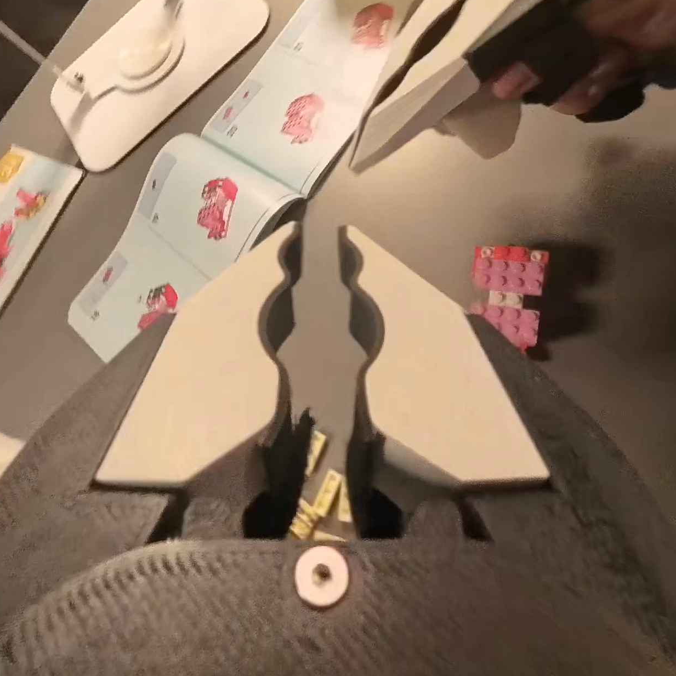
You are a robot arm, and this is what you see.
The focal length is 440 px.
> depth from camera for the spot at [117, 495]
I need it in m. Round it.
0.07 m.
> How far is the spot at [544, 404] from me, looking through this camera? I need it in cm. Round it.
8 cm.
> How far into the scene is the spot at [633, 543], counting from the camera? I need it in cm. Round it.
6 cm.
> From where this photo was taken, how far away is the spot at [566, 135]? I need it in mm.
266 mm.
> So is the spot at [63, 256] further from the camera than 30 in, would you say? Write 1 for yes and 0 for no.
0
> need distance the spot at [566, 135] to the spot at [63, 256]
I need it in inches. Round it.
16 in.
